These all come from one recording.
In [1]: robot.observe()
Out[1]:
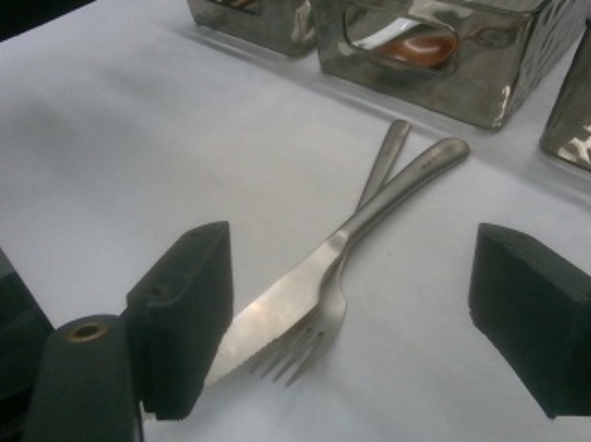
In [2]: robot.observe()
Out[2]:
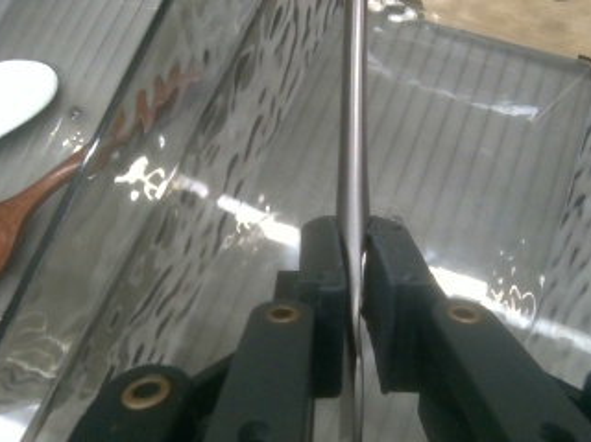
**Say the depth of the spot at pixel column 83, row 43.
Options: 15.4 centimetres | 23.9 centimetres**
23.9 centimetres

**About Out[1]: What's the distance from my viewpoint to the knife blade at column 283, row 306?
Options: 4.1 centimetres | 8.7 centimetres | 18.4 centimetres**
18.4 centimetres

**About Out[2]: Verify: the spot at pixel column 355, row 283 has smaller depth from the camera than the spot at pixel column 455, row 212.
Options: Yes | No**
Yes

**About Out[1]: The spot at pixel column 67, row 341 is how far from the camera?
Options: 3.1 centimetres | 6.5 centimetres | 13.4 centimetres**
6.5 centimetres

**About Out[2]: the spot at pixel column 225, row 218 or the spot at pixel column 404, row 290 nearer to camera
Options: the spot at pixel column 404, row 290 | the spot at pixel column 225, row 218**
the spot at pixel column 404, row 290

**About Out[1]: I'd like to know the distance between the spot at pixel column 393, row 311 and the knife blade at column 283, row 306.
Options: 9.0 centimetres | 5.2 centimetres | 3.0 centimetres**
5.2 centimetres

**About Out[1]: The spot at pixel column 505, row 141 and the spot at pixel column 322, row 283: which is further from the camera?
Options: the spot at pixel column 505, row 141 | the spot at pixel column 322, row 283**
the spot at pixel column 505, row 141

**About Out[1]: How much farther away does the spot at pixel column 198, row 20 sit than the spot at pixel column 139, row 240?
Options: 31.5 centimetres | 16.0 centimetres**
16.0 centimetres

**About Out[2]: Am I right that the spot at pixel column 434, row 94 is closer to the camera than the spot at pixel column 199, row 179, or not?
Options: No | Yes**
No

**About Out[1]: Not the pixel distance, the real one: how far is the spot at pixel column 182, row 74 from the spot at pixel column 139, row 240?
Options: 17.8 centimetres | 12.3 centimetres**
17.8 centimetres

